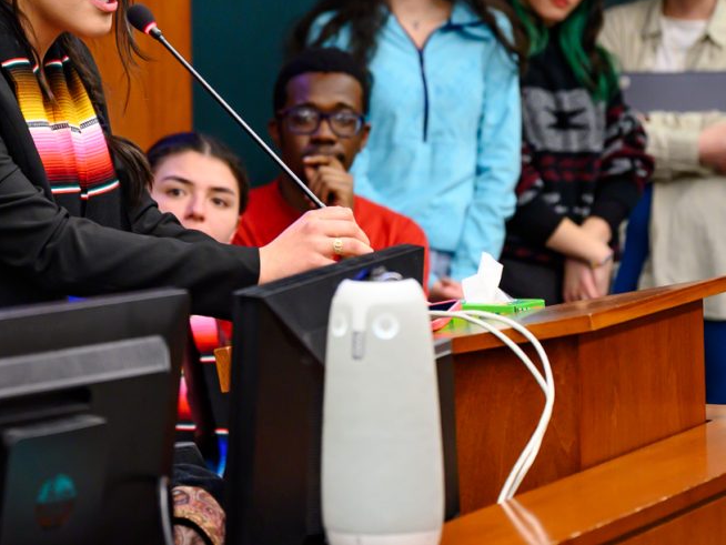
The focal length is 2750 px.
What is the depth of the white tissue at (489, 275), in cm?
267.4
